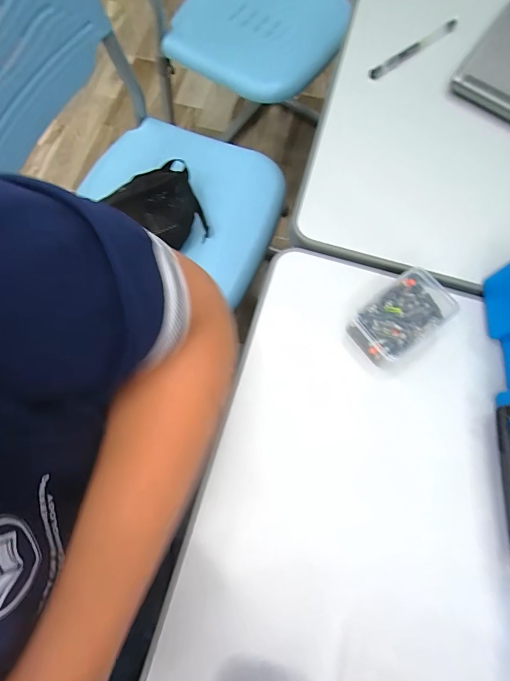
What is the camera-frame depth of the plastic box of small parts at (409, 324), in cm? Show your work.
Edge pixels: (361, 352), (441, 285)
Actual span across the line of sight ~ 8.7 cm
Apparent span = sqrt((441 - 361)**2 + (352 - 285)**2) = 104 px
Focal length ~ 340 px
Distance = focal length * actual span / apparent span = 340 * 8.7 / 104 = 28.4 cm
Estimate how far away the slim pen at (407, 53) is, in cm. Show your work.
Edge pixels: (368, 77), (457, 22)
Actual span across the line of sight ~ 11.5 cm
Apparent span = sqrt((457 - 368)**2 + (77 - 22)**2) = 105 px
Distance = focal length * actual span / apparent span = 340 * 11.5 / 105 = 37.2 cm
